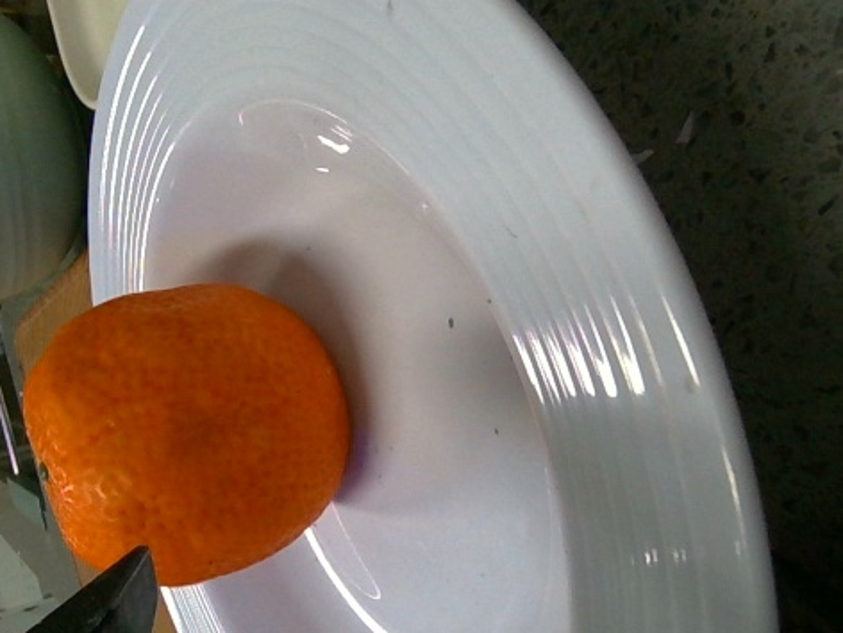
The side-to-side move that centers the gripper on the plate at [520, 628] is 20 mm right.
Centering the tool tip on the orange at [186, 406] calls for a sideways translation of 45 mm left.
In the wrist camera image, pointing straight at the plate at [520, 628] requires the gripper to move down.
